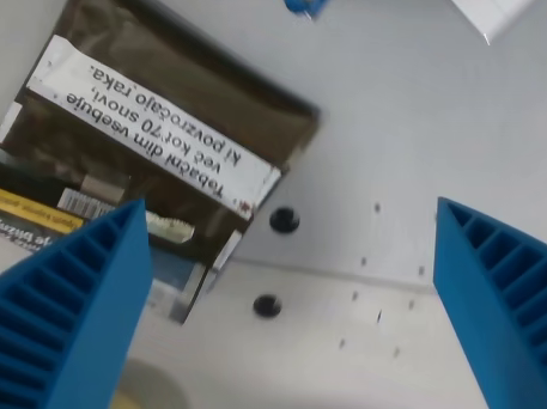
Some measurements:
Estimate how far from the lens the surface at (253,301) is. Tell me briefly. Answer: 0.454 m.
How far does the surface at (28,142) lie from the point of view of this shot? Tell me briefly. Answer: 0.404 m.
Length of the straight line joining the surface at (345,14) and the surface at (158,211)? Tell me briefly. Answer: Estimated: 0.149 m.
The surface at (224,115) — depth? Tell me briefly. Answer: Roughly 0.399 m from the viewpoint.
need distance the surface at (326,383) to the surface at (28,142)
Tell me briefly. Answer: Straight line: 0.239 m.
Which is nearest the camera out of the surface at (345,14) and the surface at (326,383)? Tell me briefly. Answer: Looks like the surface at (345,14).
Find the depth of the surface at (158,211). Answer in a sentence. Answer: The surface at (158,211) sits about 0.413 m away.
